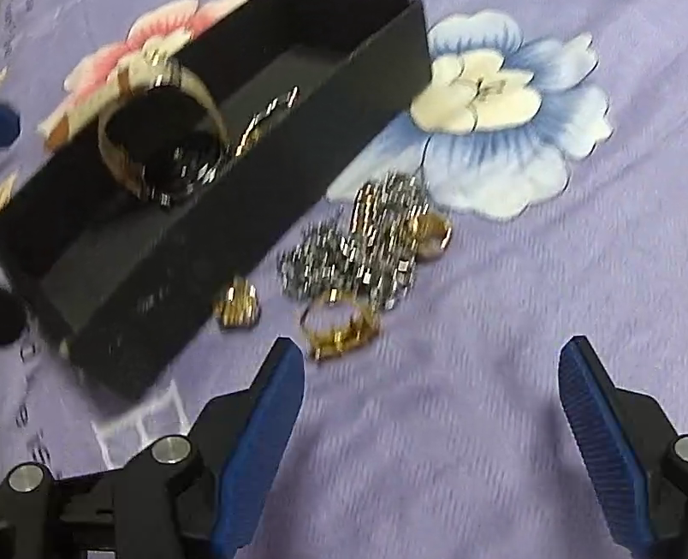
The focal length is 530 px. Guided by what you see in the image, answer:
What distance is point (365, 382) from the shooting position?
15.6cm

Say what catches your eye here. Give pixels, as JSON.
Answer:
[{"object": "gold ring", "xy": [336, 329]}]

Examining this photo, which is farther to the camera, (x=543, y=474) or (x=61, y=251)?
(x=61, y=251)

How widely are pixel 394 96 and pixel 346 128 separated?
0.032 meters

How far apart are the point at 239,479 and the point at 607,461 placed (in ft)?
0.208

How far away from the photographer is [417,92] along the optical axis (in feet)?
0.736

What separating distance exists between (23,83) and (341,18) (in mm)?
291

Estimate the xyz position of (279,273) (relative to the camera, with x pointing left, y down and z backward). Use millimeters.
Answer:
(23, -2, -189)

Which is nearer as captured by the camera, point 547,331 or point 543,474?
point 543,474

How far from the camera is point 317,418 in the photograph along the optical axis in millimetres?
155

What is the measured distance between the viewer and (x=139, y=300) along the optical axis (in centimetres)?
15.7

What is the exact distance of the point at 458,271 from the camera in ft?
0.556

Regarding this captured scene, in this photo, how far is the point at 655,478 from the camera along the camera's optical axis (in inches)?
2.67

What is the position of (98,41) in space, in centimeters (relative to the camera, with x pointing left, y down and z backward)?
(19.8, -17.4, -34.7)

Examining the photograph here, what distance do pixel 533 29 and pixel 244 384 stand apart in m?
0.214

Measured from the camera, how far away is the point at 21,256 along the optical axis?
20.6 centimetres

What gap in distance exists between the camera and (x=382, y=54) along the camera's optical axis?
195 mm

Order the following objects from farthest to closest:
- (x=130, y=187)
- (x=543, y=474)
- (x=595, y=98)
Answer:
(x=130, y=187)
(x=595, y=98)
(x=543, y=474)
